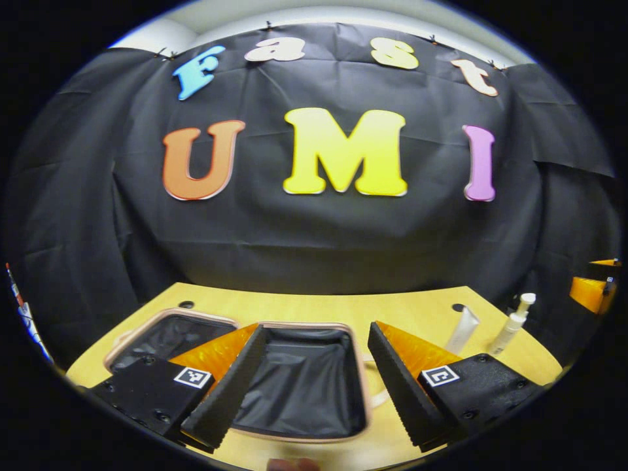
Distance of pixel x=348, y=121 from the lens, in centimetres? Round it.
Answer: About 48 centimetres from the camera.
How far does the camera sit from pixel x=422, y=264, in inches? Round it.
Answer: The depth is 22 inches.
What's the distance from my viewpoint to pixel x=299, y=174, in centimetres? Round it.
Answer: Looks like 52 centimetres.
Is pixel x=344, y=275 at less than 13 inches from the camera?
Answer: No
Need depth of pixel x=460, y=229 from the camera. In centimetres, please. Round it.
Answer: About 52 centimetres.
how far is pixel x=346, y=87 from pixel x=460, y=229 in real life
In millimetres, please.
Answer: Close to 593 millimetres.
